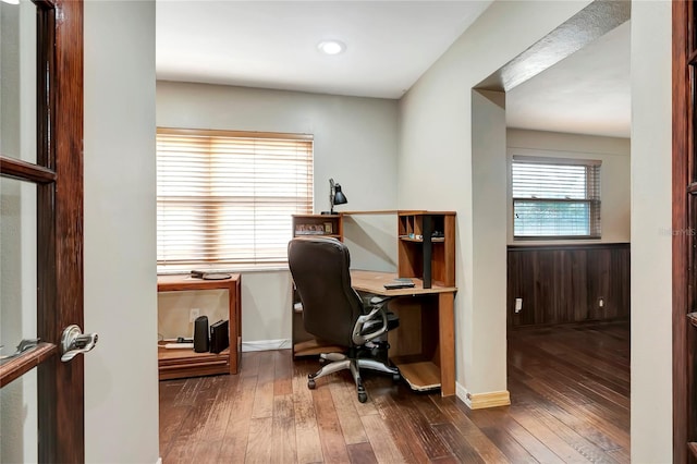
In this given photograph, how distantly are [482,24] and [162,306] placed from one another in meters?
3.38

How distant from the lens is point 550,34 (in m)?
1.53

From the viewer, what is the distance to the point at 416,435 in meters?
1.85

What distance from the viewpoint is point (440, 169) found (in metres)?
2.57

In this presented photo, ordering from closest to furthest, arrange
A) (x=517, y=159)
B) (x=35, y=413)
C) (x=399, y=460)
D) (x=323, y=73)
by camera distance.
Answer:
1. (x=35, y=413)
2. (x=399, y=460)
3. (x=323, y=73)
4. (x=517, y=159)

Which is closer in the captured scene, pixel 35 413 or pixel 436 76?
pixel 35 413

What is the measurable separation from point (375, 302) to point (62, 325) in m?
1.80

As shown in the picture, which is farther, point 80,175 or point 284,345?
point 284,345

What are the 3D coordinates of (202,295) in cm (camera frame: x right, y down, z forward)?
(-139, 61, 310)

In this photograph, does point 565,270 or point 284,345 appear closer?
point 284,345

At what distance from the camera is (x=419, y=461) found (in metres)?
1.64

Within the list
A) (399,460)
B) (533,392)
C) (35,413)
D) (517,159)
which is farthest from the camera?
(517,159)

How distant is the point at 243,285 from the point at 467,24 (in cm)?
278

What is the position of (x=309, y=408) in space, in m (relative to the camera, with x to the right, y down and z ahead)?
(-0.25, 1.15, 2.12)

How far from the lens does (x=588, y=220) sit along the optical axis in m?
4.08

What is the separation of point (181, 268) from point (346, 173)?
6.09 feet

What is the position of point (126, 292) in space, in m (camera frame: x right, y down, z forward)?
(-0.81, 0.22, 1.19)

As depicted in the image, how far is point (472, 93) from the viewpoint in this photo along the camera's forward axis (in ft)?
7.04

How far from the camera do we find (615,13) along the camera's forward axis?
4.48 ft

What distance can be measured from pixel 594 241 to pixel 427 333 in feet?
9.29

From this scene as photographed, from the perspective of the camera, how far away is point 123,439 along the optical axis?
1174 millimetres

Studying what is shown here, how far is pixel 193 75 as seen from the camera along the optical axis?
2914mm

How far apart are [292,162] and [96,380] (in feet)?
8.48
